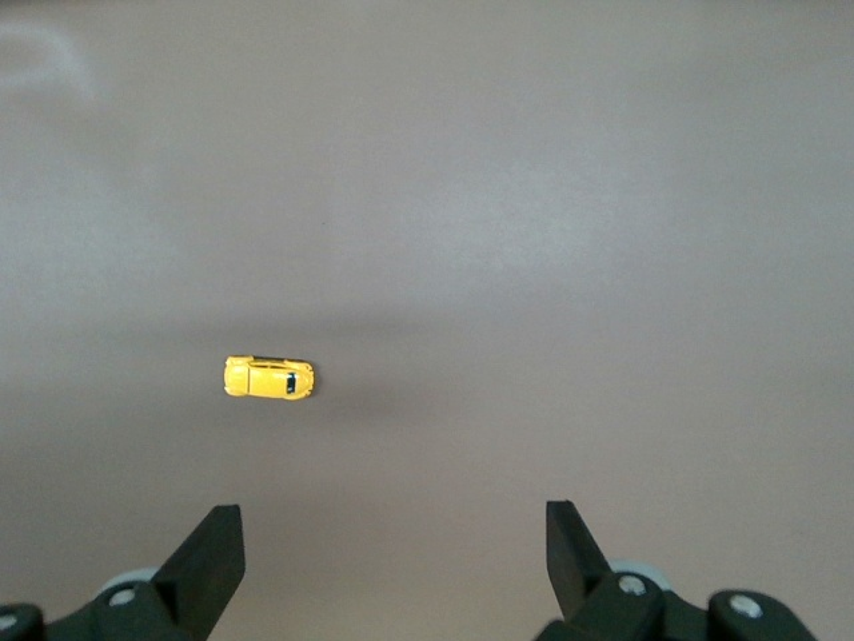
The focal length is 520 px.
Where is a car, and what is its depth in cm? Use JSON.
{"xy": [267, 378], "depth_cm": 59.5}
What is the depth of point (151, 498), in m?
0.64
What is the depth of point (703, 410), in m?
0.62
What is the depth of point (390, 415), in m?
0.63
